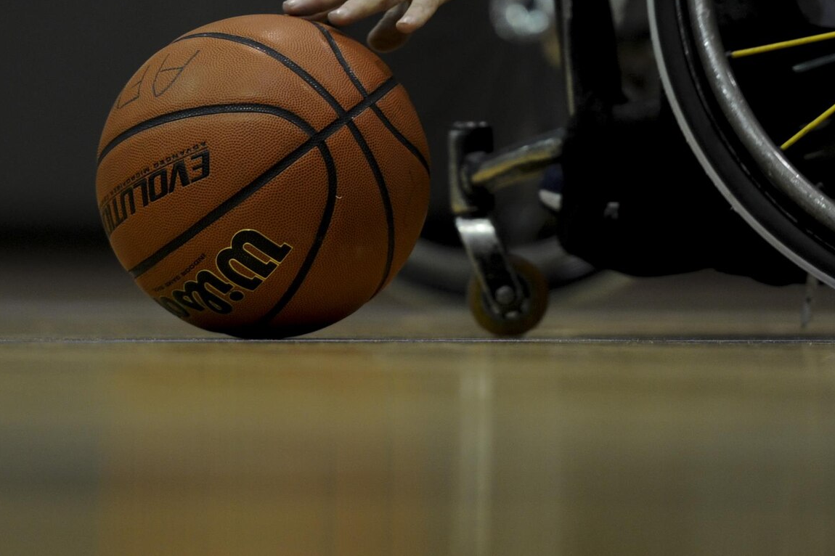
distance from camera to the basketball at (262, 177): 152 centimetres
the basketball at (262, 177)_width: 24 centimetres
